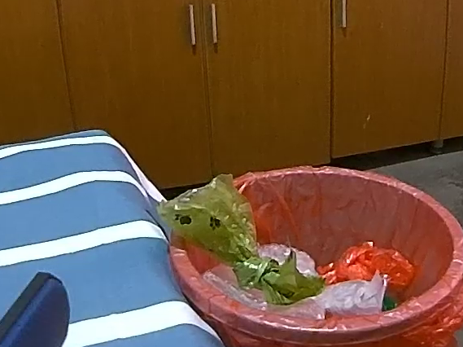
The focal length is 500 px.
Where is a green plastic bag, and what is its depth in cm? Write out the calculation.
Pixel: (212, 217)
Endpoints: (189, 190), (289, 304)
Size in the image = sqrt((289 - 189)^2 + (304 - 190)^2) = 152 px
Actual size ≈ 13.7 cm
Distance = focal length * actual size / size in the image = 500 * 13.7 / 152 = 45.1 cm
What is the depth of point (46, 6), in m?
1.162
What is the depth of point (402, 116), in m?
1.608
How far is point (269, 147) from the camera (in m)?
1.505
